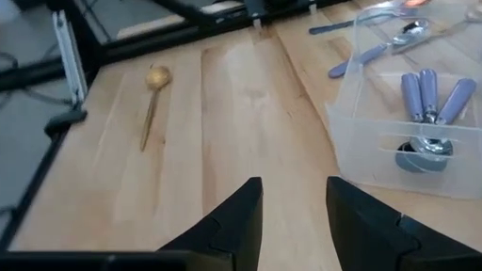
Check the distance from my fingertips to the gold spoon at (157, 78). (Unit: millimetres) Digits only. 414
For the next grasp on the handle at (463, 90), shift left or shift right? right
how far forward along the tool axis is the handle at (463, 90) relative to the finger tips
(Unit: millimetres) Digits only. 222
